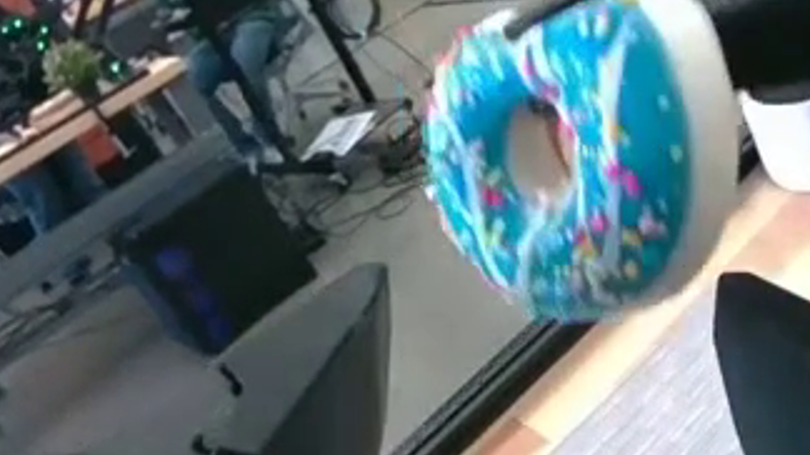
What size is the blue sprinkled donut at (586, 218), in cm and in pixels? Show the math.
Actual size ≈ 3.9 cm
Edges: (557, 17), (615, 313)
Apparent size = √((615 - 557)² + (313 - 17)²) = 302 px
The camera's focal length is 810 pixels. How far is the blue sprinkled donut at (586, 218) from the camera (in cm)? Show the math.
Depth = focal length × actual size / apparent size = 810 × 3.9 / 302 = 10.5 cm
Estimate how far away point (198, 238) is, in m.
2.794
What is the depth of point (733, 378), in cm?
10.1
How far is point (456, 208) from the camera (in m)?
0.118
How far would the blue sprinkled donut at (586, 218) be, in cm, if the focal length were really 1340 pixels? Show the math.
Depth = focal length × actual size / apparent size = 1340 × 3.9 / 302 = 17.3 cm
